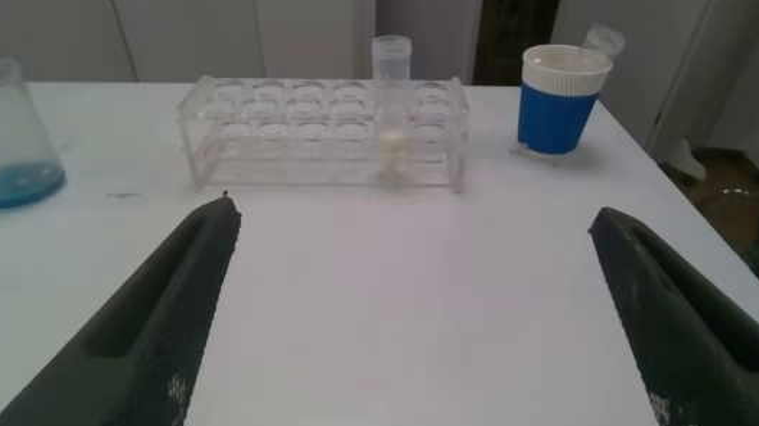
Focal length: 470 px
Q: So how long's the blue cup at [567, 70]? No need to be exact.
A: 0.10 meters.
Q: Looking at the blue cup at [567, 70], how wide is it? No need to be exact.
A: 0.06 meters.
